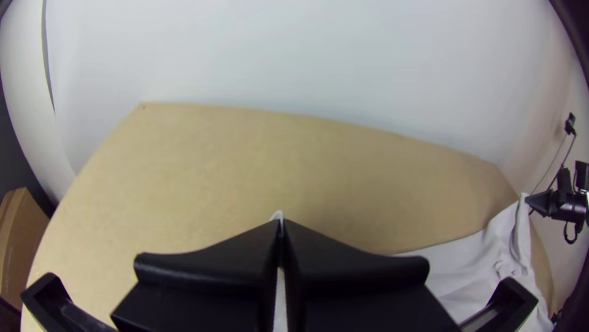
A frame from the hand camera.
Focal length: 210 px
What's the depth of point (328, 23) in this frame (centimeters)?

roughly 31.9 cm

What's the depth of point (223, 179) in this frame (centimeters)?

roughly 25.7 cm

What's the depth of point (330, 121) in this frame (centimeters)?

roughly 41.5 cm

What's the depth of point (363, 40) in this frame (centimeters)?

roughly 33.9 cm

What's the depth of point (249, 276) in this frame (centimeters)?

roughly 3.8 cm

